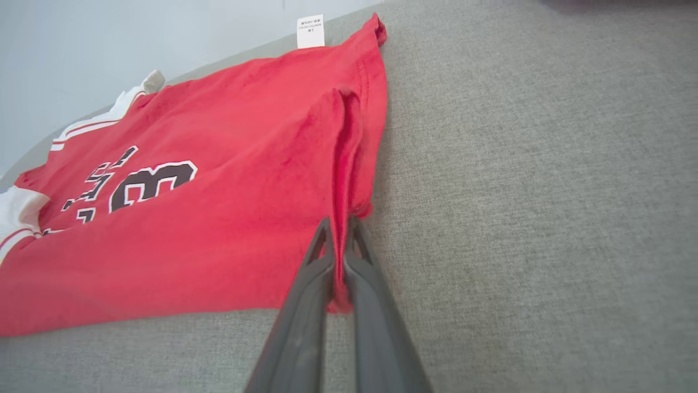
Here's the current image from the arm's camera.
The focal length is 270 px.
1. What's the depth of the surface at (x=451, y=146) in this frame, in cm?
around 15.1 cm
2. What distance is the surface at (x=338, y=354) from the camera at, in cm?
around 11.6 cm
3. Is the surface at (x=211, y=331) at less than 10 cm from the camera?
no
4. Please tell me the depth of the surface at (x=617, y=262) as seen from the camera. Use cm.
around 10.3 cm
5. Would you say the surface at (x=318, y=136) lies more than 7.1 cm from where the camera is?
yes
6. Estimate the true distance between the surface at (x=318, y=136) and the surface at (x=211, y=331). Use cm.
around 12.2 cm
